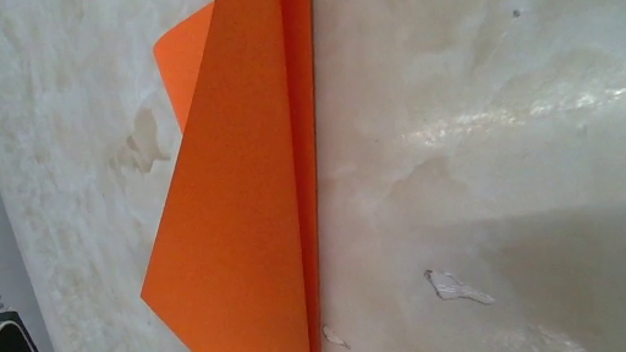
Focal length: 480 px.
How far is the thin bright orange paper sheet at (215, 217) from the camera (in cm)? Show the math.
Physical span: about 4.4 cm
Opposite edges: (162, 219), (316, 215)
Span in the image = sqrt((316 - 162)^2 + (219 - 215)^2) = 154 px
Distance = focal length * physical span / span in the image = 480 * 4.4 / 154 = 13.7 cm
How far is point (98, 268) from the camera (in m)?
0.353
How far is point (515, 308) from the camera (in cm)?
10.1
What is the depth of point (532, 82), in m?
0.085
